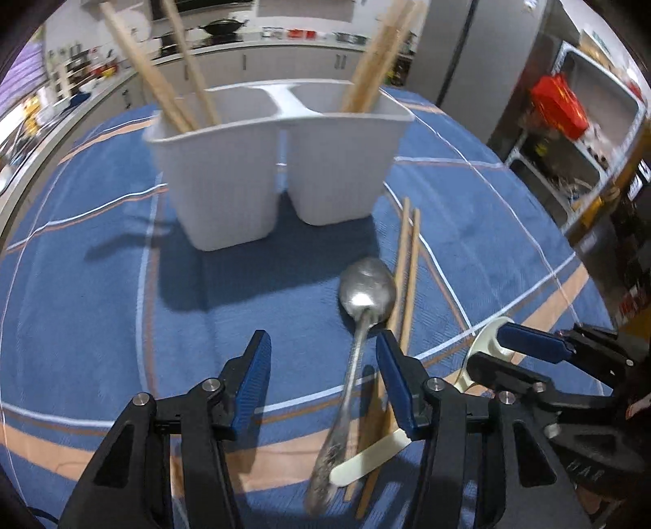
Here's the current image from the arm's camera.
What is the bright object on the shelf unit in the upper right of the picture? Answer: It is a red item that looks like a bag or packet.
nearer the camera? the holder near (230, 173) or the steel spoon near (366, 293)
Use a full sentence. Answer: Measured from the camera, the closer of the holder near (230, 173) and the steel spoon near (366, 293) is the holder.
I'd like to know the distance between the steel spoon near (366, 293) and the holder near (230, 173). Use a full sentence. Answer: The segment joining the steel spoon near (366, 293) and the holder near (230, 173) has a length of 4.2 inches.
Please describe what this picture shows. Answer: Two black gripper hands with blue pads reach over a round table in a kitchen, where a metal spoon, chopsticks and a white-handled utensil lie on a striped blue cloth near a white two-part holder with wooden sticks in it.
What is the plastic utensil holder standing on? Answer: A blue striped tablecloth
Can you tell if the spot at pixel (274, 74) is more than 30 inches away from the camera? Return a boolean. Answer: True
